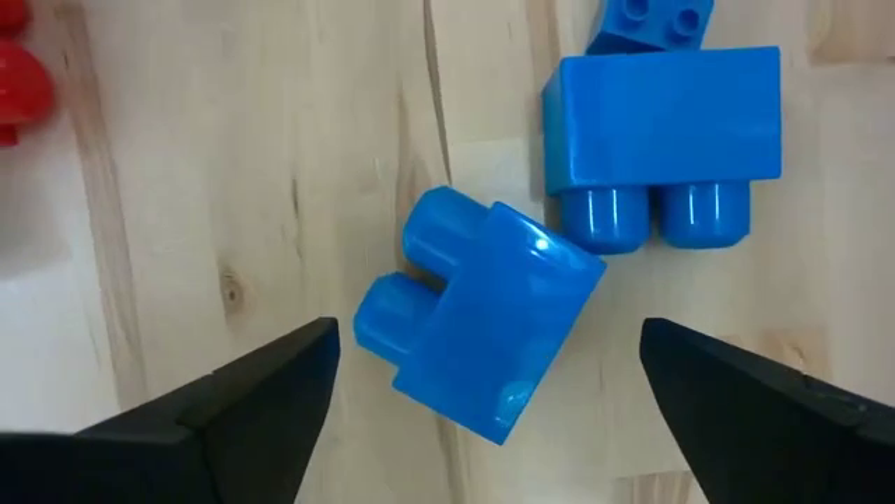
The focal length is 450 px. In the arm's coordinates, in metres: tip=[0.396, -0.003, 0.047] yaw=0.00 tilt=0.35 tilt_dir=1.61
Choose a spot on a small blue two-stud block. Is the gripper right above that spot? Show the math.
Small blue two-stud block: pixel (476, 332)
Where the gripper would land: (487, 321)
Error right in the image ≈ -0.003 m
Error up in the image ≈ -0.003 m
Image right, in the arm's axes = (cos(yaw), sin(yaw)) = (cos(0.00), sin(0.00)) = (1.000, 0.000)
Image up, in the arm's axes = (-sin(yaw), cos(yaw)) = (0.000, 1.000)
Move = error right × image right + error up × image up = -0.003 × (1.000, 0.000) + (-0.003) × (0.000, 1.000) = (-0.003, -0.003) m
Goal = tip + move = (0.396, -0.003) + (-0.003, -0.003) = (0.393, -0.006) m
Length of the move = √((-0.003)² + (-0.003)²) = 0.004 m
Lined up (within 0.02 m)? 0.004 < 0.02, so yes
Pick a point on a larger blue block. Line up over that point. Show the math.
Larger blue block: pixel (659, 125)
Where the gripper would land: (487, 321)
Error right in the image ≈ 0.050 m
Error up in the image ≈ 0.057 m
Image right, in the arm's axes = (cos(yaw), sin(yaw)) = (cos(0.00), sin(0.00)) = (1.000, 0.000)
Image up, in the arm's axes = (-sin(yaw), cos(yaw)) = (0.000, 1.000)
Move = error right × image right + error up × image up = 0.050 × (1.000, 0.000) + 0.057 × (0.000, 1.000) = (0.050, 0.057) m
Goal = tip + move = (0.396, -0.003) + (0.050, 0.057) = (0.446, 0.054) m
Length of the move = √(0.050² + 0.057²) = 0.076 m
Lined up already (within 0.02 m)? 0.076 ≥ 0.02, so no
